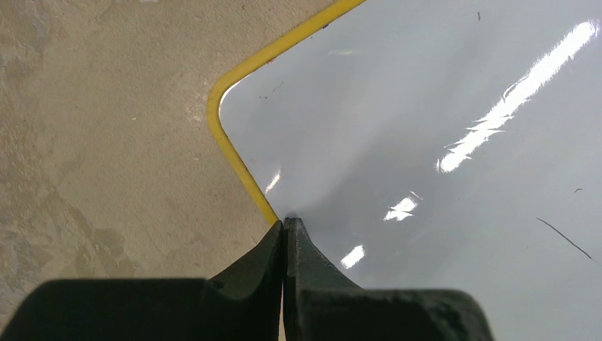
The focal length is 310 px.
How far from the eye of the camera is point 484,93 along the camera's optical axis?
12.7 cm

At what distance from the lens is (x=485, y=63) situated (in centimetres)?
12.3

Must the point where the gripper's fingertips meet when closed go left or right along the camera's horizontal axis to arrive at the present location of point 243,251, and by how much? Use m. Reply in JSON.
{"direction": "left", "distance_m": 0.026}

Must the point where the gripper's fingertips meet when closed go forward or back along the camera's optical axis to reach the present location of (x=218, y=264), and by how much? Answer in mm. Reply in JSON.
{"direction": "forward", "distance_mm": 21}

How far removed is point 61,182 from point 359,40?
0.560 feet

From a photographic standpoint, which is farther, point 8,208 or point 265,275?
point 8,208

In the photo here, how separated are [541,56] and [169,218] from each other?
7.36 inches

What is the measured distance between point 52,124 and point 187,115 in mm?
74

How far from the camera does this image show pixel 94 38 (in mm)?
139

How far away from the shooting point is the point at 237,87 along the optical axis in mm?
138

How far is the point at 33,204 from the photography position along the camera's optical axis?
170 millimetres

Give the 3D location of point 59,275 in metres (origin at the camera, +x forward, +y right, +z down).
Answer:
(0.183, -0.149, 0.062)

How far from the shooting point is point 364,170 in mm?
143

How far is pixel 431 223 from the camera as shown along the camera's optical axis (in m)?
0.15

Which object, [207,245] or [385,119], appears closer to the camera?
[385,119]

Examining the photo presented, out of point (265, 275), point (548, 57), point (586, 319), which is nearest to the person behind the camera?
point (265, 275)

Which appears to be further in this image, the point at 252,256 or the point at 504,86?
the point at 504,86

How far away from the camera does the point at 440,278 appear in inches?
6.10

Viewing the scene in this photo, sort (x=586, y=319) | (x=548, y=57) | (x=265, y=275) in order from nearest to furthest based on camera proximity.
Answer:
(x=265, y=275) → (x=548, y=57) → (x=586, y=319)

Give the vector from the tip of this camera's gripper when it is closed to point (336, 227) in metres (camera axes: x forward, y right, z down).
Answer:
(0.005, 0.023, 0.003)

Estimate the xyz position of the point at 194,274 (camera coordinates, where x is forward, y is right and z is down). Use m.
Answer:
(0.172, -0.063, 0.058)

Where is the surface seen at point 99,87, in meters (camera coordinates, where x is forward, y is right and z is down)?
(0.146, -0.100, -0.041)

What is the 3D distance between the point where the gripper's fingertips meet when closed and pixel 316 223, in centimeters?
1.5

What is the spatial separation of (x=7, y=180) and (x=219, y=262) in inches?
4.95

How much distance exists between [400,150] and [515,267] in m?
0.08

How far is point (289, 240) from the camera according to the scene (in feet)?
0.37

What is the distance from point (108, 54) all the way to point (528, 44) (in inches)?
7.15
